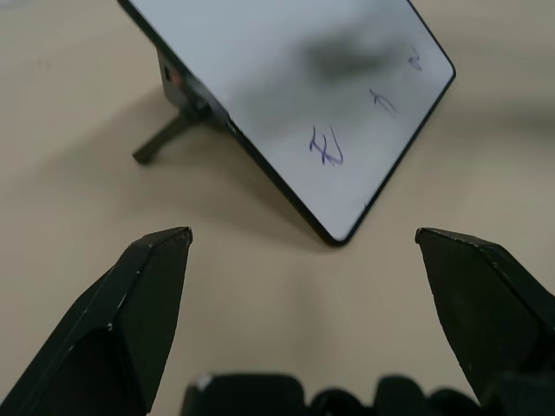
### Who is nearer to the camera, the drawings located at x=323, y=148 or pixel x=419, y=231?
pixel x=419, y=231

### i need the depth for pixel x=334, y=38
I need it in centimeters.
25 centimeters

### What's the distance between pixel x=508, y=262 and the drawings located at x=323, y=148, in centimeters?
16 centimeters

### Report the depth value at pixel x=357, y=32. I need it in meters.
0.27 meters

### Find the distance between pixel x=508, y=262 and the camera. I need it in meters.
0.07 meters

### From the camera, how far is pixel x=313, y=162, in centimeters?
21 centimeters

